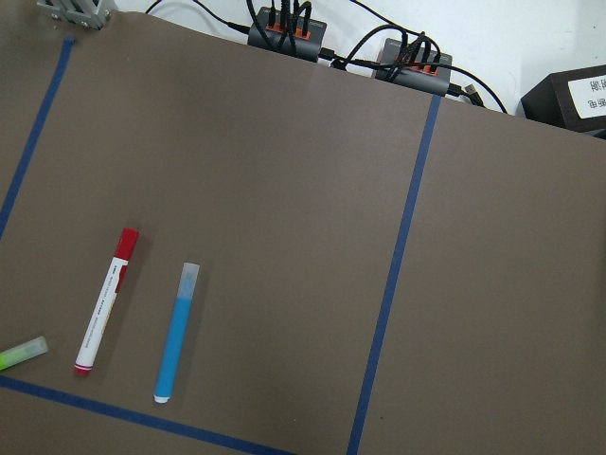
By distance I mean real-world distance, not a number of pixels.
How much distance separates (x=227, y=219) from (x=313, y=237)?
91mm

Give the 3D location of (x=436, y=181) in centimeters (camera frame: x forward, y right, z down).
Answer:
(47.0, 14.3, -4.8)

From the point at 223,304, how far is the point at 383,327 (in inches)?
6.42

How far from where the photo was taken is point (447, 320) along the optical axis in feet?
1.466

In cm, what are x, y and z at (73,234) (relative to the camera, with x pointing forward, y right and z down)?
(44.2, -23.3, 0.9)

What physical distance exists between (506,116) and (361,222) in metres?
0.205

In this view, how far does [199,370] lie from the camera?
42.6 centimetres

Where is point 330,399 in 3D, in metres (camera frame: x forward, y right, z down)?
(0.428, 0.027, 0.170)

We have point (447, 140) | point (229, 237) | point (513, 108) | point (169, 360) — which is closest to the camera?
point (169, 360)

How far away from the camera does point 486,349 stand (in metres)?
0.444

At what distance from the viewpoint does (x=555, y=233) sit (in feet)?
1.535

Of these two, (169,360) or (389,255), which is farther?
(389,255)

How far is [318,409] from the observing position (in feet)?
1.397

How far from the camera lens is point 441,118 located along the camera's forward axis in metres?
0.482

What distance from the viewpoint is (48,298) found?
1.413ft

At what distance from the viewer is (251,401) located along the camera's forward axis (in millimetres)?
424

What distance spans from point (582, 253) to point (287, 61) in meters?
0.382

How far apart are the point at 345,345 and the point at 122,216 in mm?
261

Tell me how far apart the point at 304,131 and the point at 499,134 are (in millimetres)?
216

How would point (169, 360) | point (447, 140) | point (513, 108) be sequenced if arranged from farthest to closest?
point (513, 108)
point (447, 140)
point (169, 360)

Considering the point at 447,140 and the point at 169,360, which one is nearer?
the point at 169,360

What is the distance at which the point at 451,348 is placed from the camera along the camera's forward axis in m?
0.443
